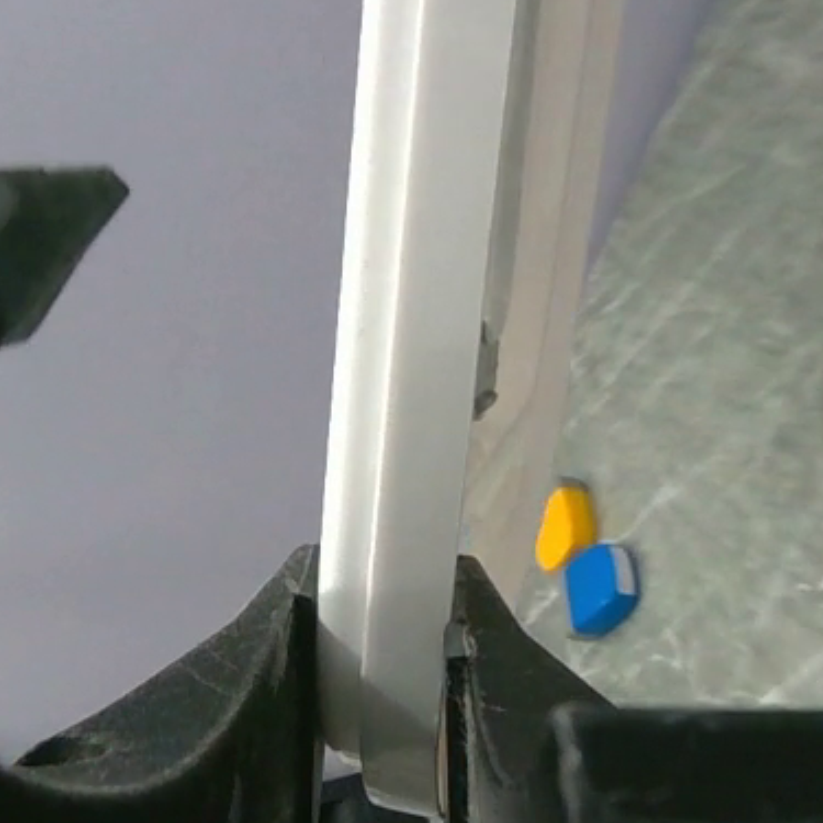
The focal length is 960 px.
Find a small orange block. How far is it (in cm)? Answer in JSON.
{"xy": [571, 527], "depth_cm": 57.7}
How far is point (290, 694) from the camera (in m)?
0.087
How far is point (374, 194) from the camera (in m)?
0.101
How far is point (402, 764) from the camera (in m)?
0.117
